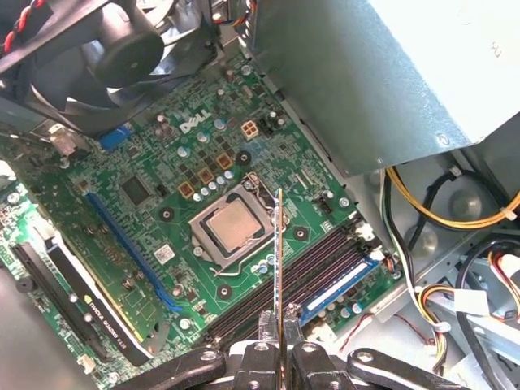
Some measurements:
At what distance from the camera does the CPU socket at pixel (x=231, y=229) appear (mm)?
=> roughly 248 millimeters
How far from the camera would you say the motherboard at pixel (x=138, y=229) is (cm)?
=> roughly 24.9 centimeters
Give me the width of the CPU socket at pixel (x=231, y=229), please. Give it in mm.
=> roughly 67 millimeters
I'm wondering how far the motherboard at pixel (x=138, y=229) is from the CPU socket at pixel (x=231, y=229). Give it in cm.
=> roughly 7.3 centimeters
